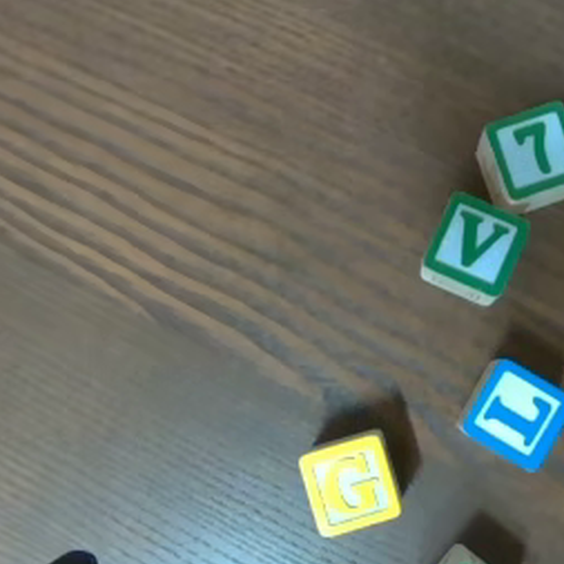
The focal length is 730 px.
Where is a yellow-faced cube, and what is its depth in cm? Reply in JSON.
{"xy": [348, 482], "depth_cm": 25.5}
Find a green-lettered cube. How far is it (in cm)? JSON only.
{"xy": [478, 241], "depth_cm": 25.7}
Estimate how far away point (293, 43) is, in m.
0.298
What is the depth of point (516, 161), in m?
0.258
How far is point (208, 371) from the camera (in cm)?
29.2
